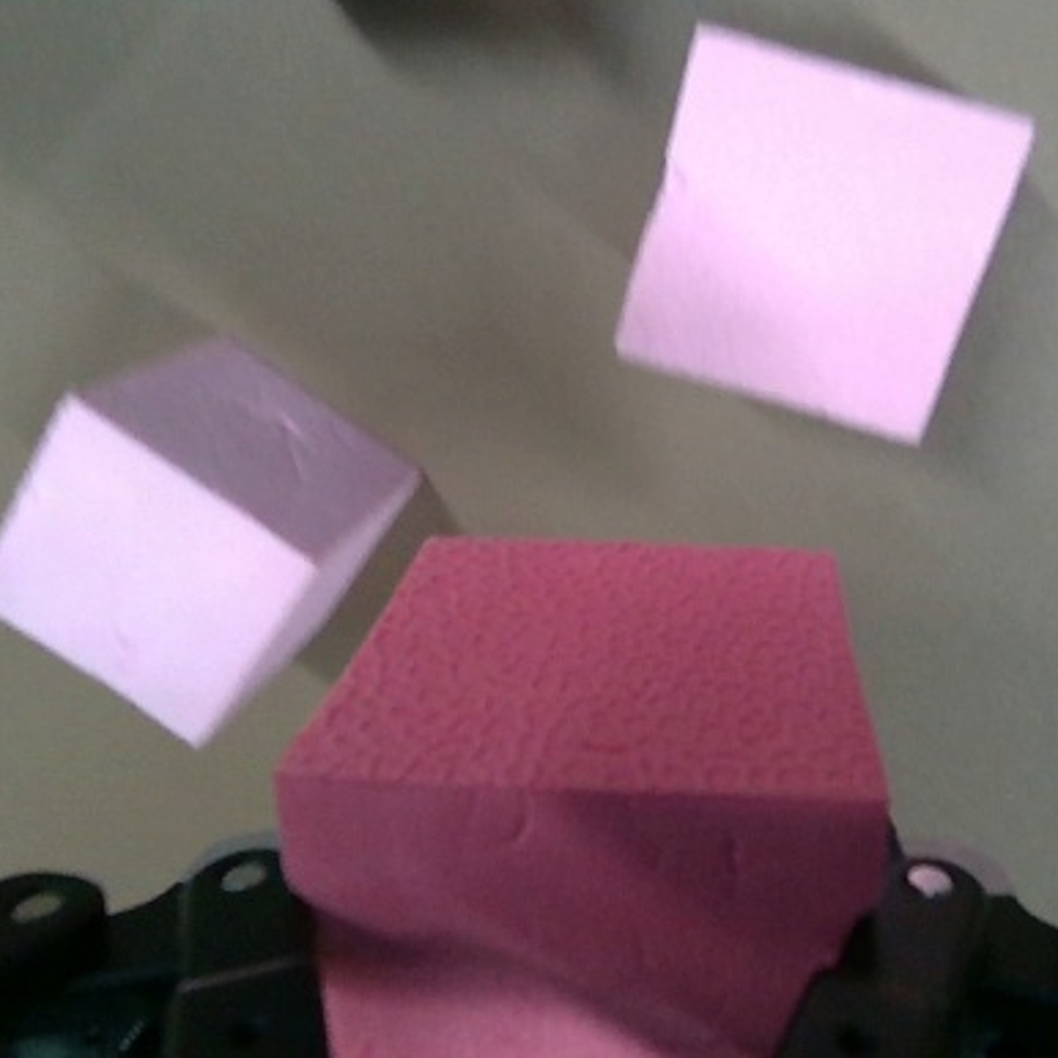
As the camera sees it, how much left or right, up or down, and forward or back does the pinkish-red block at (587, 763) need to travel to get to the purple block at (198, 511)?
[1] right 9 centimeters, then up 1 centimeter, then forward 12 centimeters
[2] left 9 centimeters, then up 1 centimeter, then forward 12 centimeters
2
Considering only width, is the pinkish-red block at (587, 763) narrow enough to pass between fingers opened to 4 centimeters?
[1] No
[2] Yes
1
